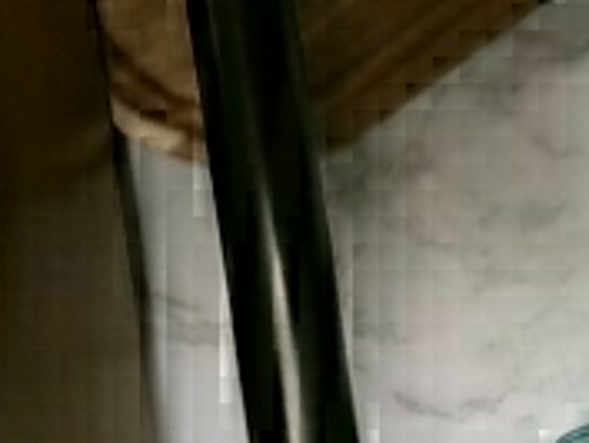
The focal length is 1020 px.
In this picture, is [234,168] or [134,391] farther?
[134,391]

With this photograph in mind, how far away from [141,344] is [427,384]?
0.078m

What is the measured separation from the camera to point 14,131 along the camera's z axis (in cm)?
21.4

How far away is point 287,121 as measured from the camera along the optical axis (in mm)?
195

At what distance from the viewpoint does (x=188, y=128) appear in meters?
0.268

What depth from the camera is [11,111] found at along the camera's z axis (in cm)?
21.2

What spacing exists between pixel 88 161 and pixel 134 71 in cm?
3.2

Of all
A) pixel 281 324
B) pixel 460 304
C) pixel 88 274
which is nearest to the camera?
pixel 281 324

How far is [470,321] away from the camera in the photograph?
270 mm

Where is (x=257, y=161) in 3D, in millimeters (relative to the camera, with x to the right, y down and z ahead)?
(-7, -11, 194)

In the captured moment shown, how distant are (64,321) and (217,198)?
0.051 m

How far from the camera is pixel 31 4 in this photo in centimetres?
22.8

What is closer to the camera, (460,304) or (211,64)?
(211,64)

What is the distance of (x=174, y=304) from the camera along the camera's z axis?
0.931 ft

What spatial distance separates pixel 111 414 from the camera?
0.245 meters

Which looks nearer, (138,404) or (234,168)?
(234,168)

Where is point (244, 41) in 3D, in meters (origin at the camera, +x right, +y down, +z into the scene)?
(-0.010, -0.034, 0.194)

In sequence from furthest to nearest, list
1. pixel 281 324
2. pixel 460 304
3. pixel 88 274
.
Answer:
pixel 460 304, pixel 88 274, pixel 281 324

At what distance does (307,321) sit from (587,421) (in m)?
0.106

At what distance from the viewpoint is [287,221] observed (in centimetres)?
19.4

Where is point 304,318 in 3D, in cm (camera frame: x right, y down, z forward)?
(0.2, 1.8, 19.4)

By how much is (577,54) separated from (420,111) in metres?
0.043

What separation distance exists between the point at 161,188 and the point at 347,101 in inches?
2.26
